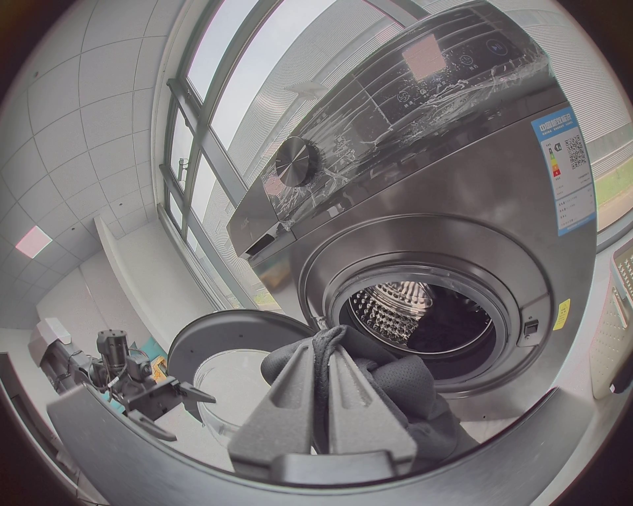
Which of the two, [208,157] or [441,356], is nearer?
[441,356]

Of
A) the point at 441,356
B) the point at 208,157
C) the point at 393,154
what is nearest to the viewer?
the point at 393,154

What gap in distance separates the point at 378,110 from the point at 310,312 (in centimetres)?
36.8

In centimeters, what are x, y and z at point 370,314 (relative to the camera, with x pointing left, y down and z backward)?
(-14.4, 16.4, -43.0)

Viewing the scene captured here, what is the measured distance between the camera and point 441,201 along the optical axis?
0.446 feet

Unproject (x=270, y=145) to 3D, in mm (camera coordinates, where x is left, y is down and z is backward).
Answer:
(296, -692, -976)

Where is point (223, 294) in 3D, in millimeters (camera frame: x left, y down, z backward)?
(1944, 872, -3253)

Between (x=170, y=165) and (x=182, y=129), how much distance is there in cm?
99.9

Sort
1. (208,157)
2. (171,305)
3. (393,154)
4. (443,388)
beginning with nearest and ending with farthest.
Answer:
(393,154) → (443,388) → (208,157) → (171,305)

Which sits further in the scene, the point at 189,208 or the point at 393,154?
the point at 189,208

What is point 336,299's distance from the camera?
29.8cm

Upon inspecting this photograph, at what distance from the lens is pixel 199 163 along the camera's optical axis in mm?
1514

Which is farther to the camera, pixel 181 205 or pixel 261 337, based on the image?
pixel 181 205

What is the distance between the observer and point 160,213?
2850mm

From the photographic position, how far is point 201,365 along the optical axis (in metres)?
0.303

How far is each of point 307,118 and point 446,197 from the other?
17.4cm

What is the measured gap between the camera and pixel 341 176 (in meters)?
0.171

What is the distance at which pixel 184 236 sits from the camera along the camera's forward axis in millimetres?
3052

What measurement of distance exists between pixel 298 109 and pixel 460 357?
1184 millimetres

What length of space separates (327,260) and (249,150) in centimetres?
124.1

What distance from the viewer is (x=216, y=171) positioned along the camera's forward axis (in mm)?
1173

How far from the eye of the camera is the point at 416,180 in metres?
0.139

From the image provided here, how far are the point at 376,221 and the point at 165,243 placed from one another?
4.214 metres
